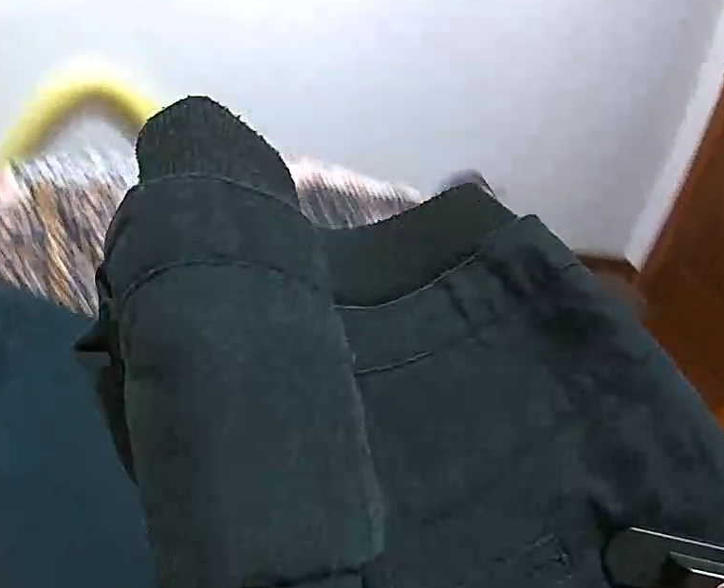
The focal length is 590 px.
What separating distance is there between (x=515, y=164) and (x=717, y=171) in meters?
0.888

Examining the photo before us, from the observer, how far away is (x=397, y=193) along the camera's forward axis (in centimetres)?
85.8

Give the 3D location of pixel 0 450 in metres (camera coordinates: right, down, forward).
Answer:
(-0.266, 0.107, 0.361)

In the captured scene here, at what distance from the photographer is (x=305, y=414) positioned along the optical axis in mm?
93

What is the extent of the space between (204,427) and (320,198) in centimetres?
69.1

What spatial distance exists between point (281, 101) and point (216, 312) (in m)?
1.494

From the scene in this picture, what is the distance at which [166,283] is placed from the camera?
9.1 centimetres

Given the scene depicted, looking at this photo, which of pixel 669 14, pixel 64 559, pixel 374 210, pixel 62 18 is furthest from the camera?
pixel 669 14

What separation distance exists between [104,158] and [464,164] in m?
1.328

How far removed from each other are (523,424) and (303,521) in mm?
117

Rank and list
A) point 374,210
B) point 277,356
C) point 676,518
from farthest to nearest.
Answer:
point 374,210, point 676,518, point 277,356

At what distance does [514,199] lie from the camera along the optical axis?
2012 millimetres

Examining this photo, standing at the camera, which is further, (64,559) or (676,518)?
(64,559)

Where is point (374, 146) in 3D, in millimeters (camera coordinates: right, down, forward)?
(43, -433, 1677)

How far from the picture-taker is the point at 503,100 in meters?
1.743

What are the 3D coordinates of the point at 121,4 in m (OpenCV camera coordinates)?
(-0.516, -0.704, 1.164)

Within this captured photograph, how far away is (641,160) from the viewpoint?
83.89 inches

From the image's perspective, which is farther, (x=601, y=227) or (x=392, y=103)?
(x=601, y=227)

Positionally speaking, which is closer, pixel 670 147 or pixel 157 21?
pixel 157 21

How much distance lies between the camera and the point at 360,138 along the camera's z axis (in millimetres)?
1647

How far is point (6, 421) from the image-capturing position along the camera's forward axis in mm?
380

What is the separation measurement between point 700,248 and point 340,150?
148.1cm

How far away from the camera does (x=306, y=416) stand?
0.305ft
